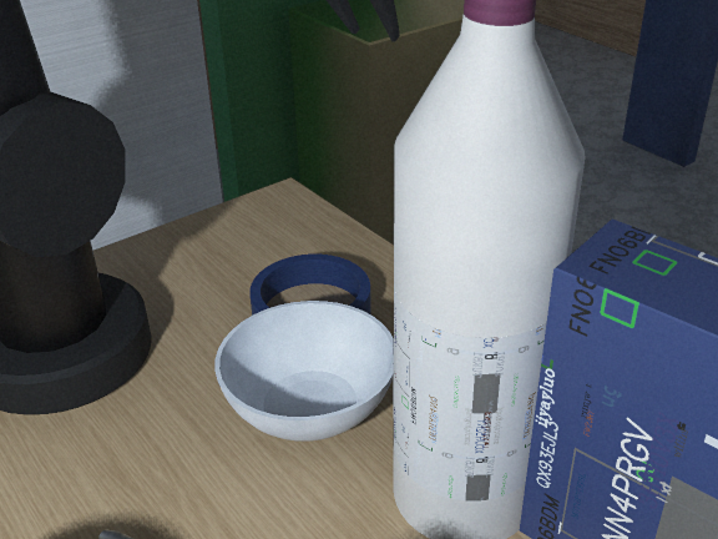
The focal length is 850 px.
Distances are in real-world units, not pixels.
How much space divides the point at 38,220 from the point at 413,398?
246 mm

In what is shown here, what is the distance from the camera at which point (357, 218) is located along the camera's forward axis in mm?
1992

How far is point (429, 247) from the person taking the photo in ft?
1.25

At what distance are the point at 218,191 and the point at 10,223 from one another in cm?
53.2

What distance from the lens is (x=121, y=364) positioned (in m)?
0.59

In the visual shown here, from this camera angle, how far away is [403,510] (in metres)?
0.50

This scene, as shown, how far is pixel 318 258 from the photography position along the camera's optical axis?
27.11 inches

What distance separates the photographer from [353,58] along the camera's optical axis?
69.54 inches

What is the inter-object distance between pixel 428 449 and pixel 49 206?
0.865 feet

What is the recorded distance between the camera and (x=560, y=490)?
0.45 m

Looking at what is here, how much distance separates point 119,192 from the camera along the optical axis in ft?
1.83

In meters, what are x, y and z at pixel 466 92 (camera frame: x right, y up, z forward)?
(0.045, 0.074, 0.353)

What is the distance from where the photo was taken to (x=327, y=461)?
21.43 inches

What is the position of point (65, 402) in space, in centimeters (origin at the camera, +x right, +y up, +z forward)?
(-19.3, -8.8, 58.0)

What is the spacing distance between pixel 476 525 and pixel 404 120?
146.7cm

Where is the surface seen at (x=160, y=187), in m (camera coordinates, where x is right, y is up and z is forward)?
(-0.222, 0.092, 0.972)
